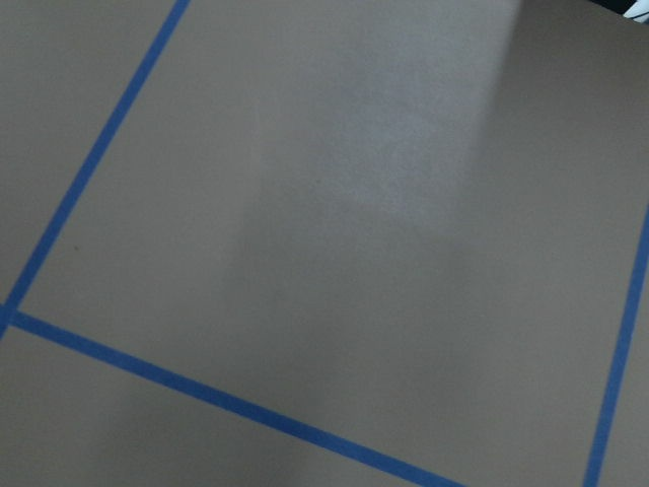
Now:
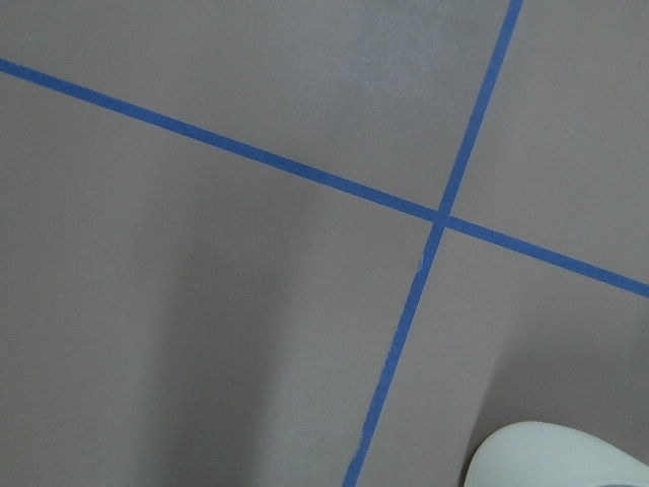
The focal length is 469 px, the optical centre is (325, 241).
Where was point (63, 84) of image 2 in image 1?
[116, 356]
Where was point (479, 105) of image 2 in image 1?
[613, 390]
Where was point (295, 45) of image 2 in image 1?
[399, 314]
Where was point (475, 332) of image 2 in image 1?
out of view
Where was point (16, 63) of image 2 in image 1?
[60, 327]
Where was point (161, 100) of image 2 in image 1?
[237, 380]
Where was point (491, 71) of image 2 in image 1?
[623, 350]
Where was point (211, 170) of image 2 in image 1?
[295, 474]
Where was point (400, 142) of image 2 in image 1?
[525, 437]
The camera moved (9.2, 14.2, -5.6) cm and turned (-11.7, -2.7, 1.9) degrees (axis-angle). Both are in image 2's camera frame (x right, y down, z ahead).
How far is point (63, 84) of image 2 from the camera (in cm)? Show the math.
Match in image 1: (116, 356)
Lens distortion: small
With the camera's turn undone = (116, 356) rotated by (11.7, 2.7, -1.9) degrees = (150, 263)
Parallax in y = 263 - 84 = 179 px
Pixels from centre = 263 - 241 = 22 px
Depth = (focal length * move down - pixels from centre * move ahead) / parallax = (469 * 14.2 - 22 * (-5.6)) / 179 = (6659.8 - (-123.2)) / 179 = 6783 / 179 = 37.9 cm
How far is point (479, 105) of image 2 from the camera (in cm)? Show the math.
Match in image 1: (613, 390)
Lens distortion: small
With the camera's turn undone = (613, 390) rotated by (11.7, 2.7, -1.9) degrees = (635, 283)
Parallax in y = 283 - 105 = 178 px
Pixels from centre = 283 - 241 = 42 px
Depth = (focal length * move down - pixels from centre * move ahead) / parallax = (469 * 14.2 - 42 * (-5.6)) / 178 = (6659.8 - (-235.2)) / 178 = 6895 / 178 = 38.7 cm
